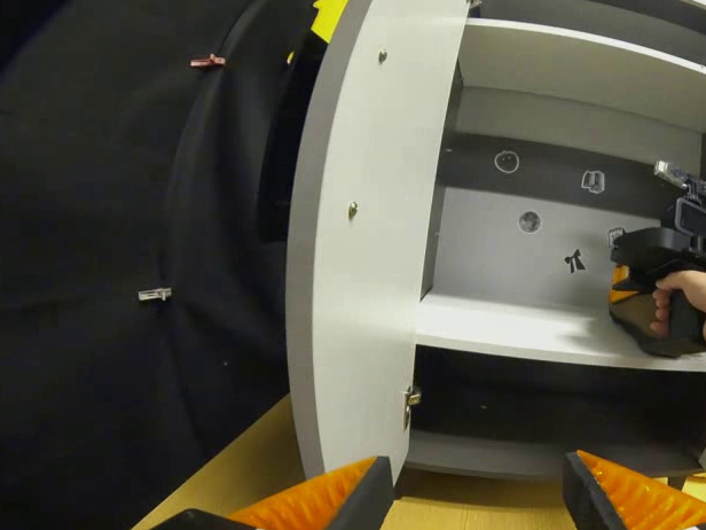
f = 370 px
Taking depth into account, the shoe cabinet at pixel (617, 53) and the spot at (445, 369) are 67.9 centimetres apart.
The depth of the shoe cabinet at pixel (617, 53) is 31.0 centimetres.
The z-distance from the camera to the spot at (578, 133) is 55.4 centimetres.
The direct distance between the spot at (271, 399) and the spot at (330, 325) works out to 97.2 centimetres.
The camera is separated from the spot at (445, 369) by 66.5 centimetres.
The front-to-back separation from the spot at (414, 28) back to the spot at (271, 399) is 82.2 centimetres.
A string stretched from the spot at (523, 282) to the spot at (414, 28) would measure 55.0 centimetres.
